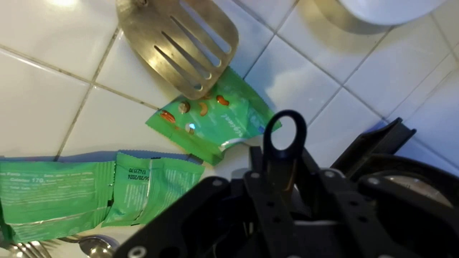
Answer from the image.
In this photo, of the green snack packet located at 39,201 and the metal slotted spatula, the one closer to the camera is the metal slotted spatula.
